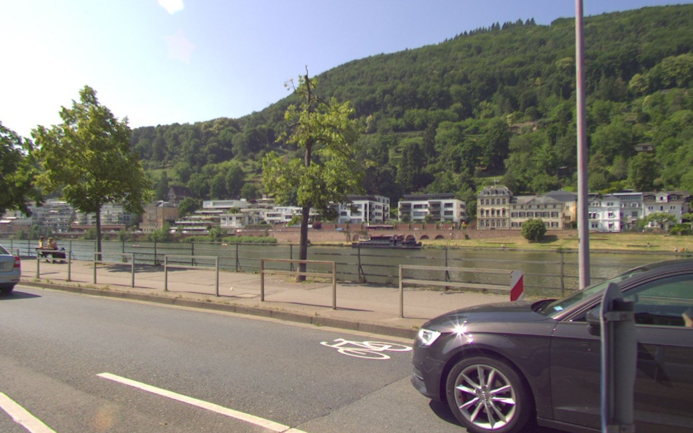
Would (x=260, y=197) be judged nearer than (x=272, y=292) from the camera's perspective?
No

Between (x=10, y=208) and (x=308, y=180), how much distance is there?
24.1m

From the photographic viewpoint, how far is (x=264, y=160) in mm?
14619

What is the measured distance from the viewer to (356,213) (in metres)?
14.2

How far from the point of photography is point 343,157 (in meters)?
14.6

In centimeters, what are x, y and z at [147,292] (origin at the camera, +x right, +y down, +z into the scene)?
(-583, 216, 1331)

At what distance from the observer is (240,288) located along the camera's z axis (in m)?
13.9

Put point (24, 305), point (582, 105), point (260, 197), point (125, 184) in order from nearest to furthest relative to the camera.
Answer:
1. point (582, 105)
2. point (24, 305)
3. point (260, 197)
4. point (125, 184)

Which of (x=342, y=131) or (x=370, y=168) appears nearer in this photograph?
(x=342, y=131)

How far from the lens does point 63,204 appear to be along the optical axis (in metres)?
20.5

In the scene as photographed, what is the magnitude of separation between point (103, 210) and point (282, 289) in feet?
40.0

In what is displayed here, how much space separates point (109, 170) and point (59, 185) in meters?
2.08

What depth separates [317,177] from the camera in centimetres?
1357

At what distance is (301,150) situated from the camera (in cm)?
1341

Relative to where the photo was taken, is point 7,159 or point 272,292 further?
point 7,159

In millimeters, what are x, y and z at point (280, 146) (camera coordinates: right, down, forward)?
(-1848, -1883, 12838)

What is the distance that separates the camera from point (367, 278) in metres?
13.4

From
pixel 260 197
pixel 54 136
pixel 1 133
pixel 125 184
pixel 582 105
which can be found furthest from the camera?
pixel 1 133

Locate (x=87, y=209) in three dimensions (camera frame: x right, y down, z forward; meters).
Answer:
(-11.54, -0.32, 20.06)

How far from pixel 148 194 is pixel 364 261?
13.9 m

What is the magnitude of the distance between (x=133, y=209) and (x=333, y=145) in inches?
502

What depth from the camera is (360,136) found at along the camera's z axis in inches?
502

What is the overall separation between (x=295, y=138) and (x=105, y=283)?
28.7 feet
